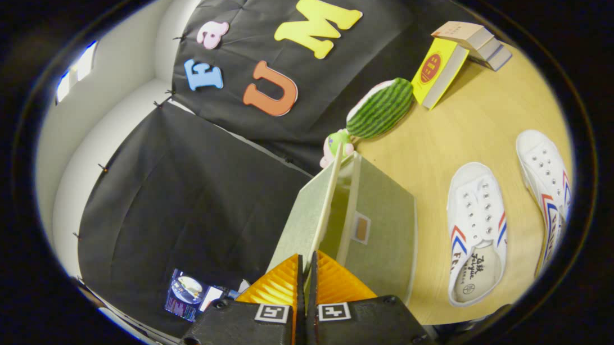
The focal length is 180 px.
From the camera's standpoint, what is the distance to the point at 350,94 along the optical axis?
0.710 meters

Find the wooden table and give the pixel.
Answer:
(480, 121)

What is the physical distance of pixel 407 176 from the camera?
0.379 metres

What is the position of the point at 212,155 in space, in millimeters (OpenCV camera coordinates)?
(-587, -124, 1021)

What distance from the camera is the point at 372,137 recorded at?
2.151ft

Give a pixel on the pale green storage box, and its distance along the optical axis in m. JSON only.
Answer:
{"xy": [384, 222], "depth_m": 0.228}

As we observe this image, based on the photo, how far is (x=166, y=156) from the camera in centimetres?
89.3

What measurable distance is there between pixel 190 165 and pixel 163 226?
0.477 metres

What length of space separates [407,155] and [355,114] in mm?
226

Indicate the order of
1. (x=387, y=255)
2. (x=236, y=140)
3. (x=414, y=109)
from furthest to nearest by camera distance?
(x=236, y=140) > (x=414, y=109) > (x=387, y=255)

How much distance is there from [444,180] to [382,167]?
0.228 m

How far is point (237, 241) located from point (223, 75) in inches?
43.03

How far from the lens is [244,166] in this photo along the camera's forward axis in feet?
3.562

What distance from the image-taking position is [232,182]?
1033 mm

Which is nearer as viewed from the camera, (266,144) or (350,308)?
(350,308)

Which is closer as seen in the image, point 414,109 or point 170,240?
point 414,109

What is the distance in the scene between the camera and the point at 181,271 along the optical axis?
27.24 inches

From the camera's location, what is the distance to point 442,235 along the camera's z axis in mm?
213

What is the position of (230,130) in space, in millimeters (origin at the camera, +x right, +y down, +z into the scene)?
(-481, -308, 1051)
